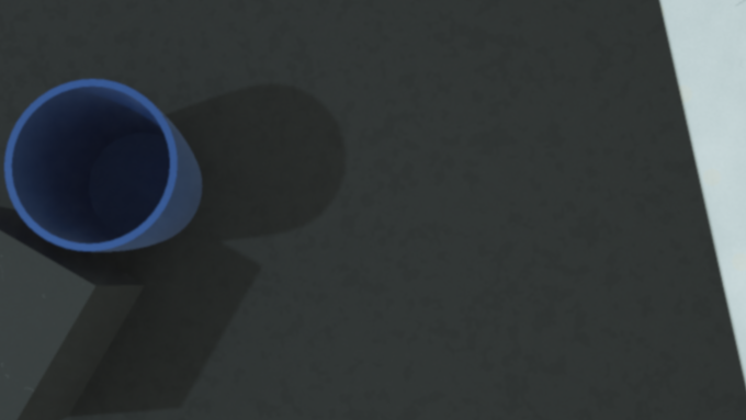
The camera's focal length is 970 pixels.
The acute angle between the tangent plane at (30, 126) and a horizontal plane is 89 deg.
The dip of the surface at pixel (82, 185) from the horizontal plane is 84 deg.
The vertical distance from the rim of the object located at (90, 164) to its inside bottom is 68 mm.
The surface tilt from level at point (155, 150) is 0 deg.
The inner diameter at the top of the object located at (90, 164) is 49 mm.
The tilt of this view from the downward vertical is 4 deg.
